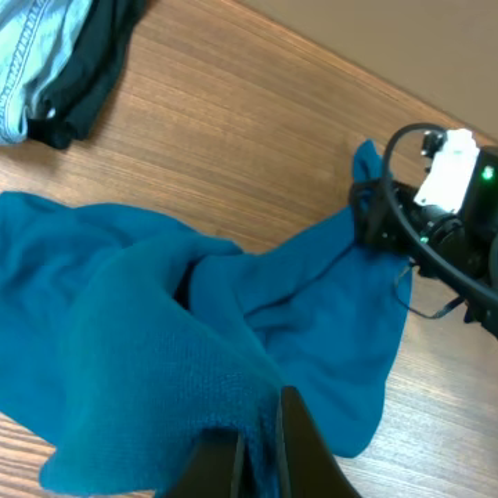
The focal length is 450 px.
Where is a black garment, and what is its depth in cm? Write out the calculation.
Pixel: (76, 91)
Edges: (69, 59), (115, 84)
Size in the image = √((115 − 69)² + (84 − 59)²) = 52 px
Real size ≈ 4.8 cm
Distance from the camera = focal length × real size / size in the image = 450 × 4.8 / 52 = 41.5 cm
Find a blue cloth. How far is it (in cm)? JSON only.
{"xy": [282, 316], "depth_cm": 45.9}
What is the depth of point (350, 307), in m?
0.489
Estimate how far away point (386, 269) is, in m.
0.505
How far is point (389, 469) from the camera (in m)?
0.480
